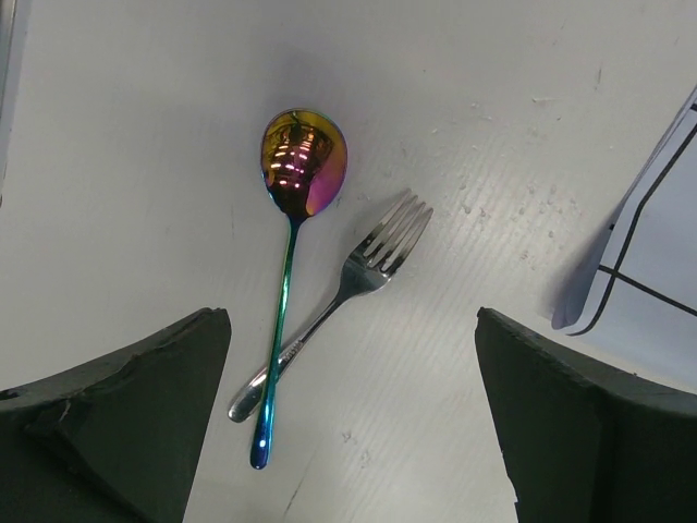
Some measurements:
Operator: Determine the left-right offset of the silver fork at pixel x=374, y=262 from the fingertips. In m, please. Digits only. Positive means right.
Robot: 0.011
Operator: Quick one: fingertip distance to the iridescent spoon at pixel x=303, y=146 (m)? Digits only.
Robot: 0.075
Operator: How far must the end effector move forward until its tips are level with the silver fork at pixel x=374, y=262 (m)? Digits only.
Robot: 0.053
